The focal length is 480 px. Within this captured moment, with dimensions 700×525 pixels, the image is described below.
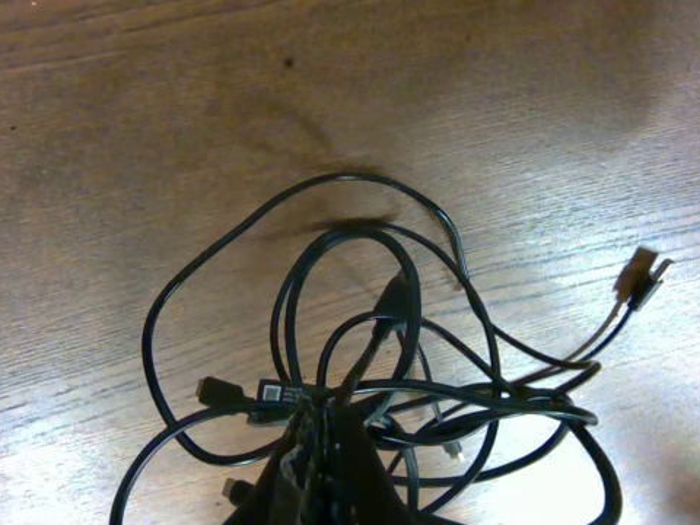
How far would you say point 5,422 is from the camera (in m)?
0.238

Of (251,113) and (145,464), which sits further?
(145,464)

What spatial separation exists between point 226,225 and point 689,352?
31.1cm

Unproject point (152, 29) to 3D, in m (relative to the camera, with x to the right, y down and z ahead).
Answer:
(-0.077, -0.091, 0.181)

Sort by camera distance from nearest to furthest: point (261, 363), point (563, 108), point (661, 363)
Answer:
point (563, 108), point (261, 363), point (661, 363)

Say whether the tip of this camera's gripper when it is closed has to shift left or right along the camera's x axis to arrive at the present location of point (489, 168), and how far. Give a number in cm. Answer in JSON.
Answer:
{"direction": "right", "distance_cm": 7.2}

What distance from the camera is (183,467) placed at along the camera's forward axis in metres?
0.273

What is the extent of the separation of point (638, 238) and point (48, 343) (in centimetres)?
31.8

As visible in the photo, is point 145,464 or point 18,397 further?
point 145,464

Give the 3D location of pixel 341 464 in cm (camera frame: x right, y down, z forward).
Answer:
(-0.1, 3.0, 6.9)

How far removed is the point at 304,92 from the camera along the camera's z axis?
20.2 cm

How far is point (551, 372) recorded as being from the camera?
301 millimetres

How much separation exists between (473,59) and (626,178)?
0.111 m

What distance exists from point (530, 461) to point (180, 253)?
0.893 ft

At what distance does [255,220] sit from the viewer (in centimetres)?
22.1

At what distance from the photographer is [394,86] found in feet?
0.687

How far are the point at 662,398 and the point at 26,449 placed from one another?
0.403 meters

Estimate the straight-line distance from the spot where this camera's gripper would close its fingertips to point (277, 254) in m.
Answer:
0.144

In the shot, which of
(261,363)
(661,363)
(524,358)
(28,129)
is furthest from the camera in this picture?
(661,363)

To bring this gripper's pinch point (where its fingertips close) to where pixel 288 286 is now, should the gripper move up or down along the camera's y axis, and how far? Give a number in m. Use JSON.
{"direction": "up", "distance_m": 0.022}

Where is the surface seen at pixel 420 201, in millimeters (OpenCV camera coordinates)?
(34, -30, 233)

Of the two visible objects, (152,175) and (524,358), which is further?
(524,358)

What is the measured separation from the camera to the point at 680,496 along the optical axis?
38.9 centimetres

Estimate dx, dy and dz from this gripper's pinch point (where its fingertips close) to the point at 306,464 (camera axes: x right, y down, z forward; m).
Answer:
(-0.003, -0.004, -0.026)

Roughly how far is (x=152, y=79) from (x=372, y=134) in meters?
0.096

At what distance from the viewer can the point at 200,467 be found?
0.904 feet

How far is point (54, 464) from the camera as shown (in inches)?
10.02
